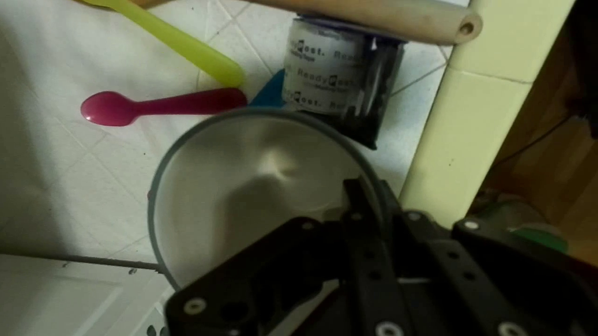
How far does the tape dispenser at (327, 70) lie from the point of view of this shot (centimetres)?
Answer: Approximately 20 centimetres.
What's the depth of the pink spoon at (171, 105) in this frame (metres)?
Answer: Approximately 0.28 metres.
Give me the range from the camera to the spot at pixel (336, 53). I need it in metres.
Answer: Approximately 0.20 metres.
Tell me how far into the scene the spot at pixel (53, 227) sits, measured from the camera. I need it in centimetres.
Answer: Approximately 43 centimetres.
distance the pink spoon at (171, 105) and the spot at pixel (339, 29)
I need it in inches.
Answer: Approximately 6 inches.
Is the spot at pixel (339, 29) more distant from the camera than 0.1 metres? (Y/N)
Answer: Y.
